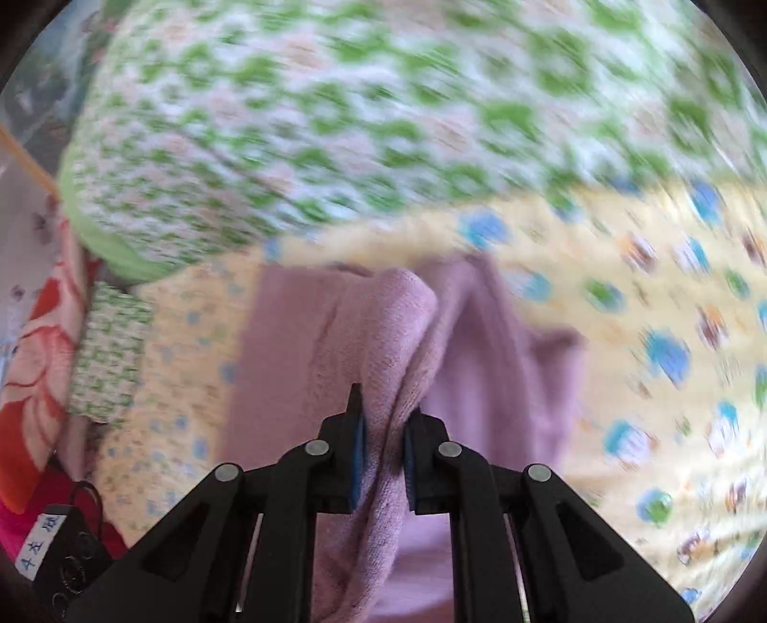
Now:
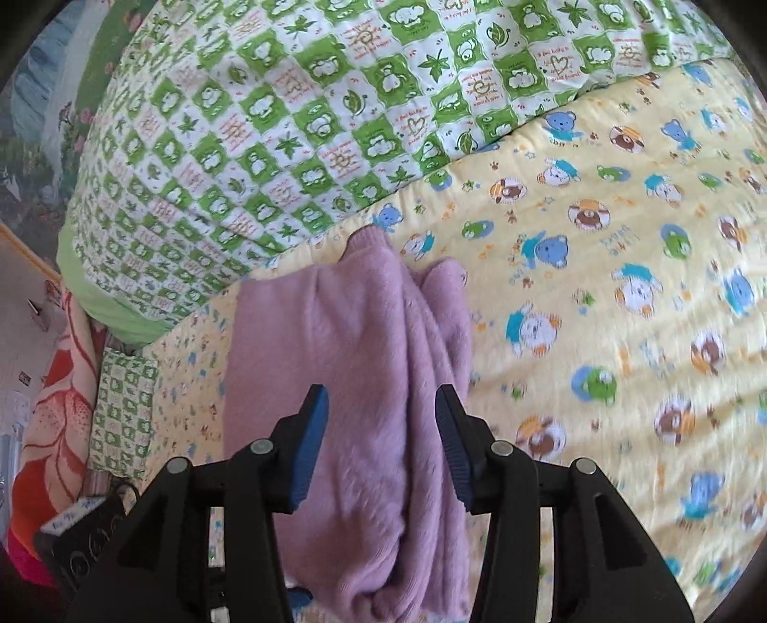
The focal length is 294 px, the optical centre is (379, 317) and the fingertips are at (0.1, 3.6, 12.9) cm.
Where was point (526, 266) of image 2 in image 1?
[649, 371]
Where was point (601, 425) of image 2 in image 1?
[645, 542]
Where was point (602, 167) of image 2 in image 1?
[730, 271]
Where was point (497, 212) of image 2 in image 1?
[625, 278]
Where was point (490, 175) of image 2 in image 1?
[624, 224]
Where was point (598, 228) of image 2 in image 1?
[714, 348]
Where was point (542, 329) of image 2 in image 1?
[638, 446]
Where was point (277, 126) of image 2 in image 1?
[369, 64]
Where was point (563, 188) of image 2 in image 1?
[693, 280]
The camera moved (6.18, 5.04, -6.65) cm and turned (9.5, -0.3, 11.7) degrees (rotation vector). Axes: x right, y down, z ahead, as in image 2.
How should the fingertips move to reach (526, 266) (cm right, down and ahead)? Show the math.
Same point in image 1: (649, 371)
Lens distortion: too large to triangulate
Depth by eye ≈ 17.7 cm
Right of the camera ≈ 9.8 cm
Down from the camera ≈ -3.4 cm
Offset = (right, down, depth) − fingertips = (9.8, -3.4, 17.7) − (0.1, 3.6, 12.9) = (9.7, -7.0, 4.8) cm
Would closing now pinch that exact spot? no
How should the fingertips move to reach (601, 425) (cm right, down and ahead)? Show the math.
Same point in image 1: (645, 542)
Lens distortion: too large to triangulate
Depth by eye ≈ 12.2 cm
Right of the camera ≈ 12.5 cm
Down from the camera ≈ 6.1 cm
Offset = (right, down, depth) − fingertips = (12.5, 6.1, 12.2) − (0.1, 3.6, 12.9) = (12.4, 2.5, -0.7) cm
Would closing now pinch that exact spot? no
